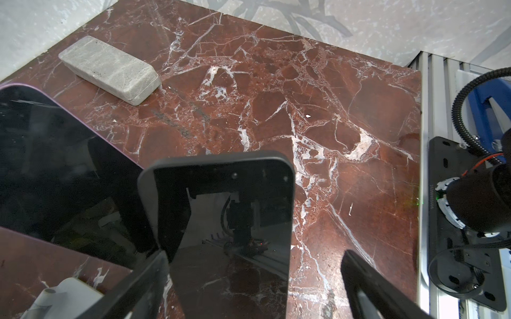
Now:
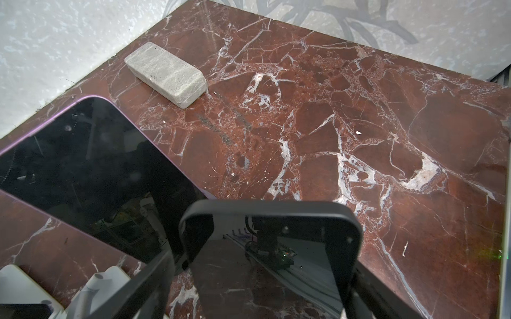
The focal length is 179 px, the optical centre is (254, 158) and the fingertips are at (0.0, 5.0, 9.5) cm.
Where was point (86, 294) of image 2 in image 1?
[36, 312]
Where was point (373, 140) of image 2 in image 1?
[321, 121]
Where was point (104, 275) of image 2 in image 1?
[57, 289]
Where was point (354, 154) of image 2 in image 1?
[305, 135]
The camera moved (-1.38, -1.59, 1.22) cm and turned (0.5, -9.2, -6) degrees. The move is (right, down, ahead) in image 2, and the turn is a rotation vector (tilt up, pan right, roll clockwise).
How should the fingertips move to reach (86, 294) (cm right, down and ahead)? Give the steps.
Same point in image 1: (36, 312)
Lens distortion: small
Corrected for the turn = (36, 312) rotated by (-0.5, 9.2, 6) degrees = (83, 271)
Shift in y = 271 - 294 = -23 px
Pixels from centre = 271 - 158 = 113 px
Depth = (focal length × move down - pixels from centre × move ahead) / shift = (179 × (-1.59) - 113 × 1.22) / (-23) = (-284.61 - 137.86) / (-23) = -422.47 / (-23) = 18.4 cm
Right of the camera ≈ -17.3 cm
Down from the camera ≈ 13.1 cm
Offset = (right, down, depth) - fingertips = (-17.3, 13.1, 18.4) - (0.0, 5.0, 9.5) = (-17.3, 8.1, 8.9) cm
Between the fingers? no
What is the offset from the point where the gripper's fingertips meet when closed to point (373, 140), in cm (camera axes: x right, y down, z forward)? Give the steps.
Same point in image 1: (321, 121)
Lens distortion: small, but non-square pixels can throw off triangulation
Estimated depth ≈ 26.6 cm
Right of the camera ≈ 17.8 cm
Down from the camera ≈ -2.5 cm
Offset = (right, down, depth) - fingertips = (17.8, -2.5, 26.6) - (0.0, 5.0, 9.5) = (17.8, -7.5, 17.1) cm
Between the fingers? no
